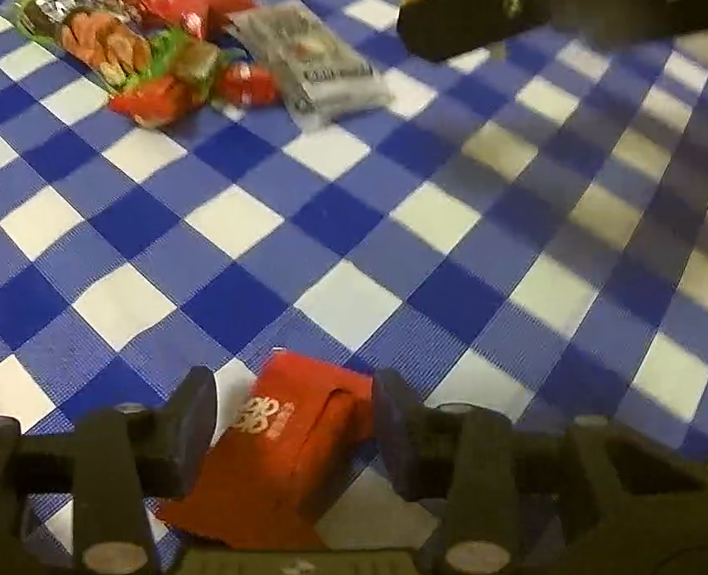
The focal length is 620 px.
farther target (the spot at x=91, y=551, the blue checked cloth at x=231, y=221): the blue checked cloth at x=231, y=221
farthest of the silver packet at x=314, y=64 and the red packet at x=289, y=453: the silver packet
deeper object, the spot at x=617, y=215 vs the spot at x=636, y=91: the spot at x=636, y=91
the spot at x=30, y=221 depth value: 21.9 centimetres
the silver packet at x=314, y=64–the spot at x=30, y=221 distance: 13.8 centimetres
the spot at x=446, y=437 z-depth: 10.2 centimetres
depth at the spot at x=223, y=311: 20.6 centimetres
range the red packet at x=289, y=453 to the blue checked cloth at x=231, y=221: 10.8 centimetres
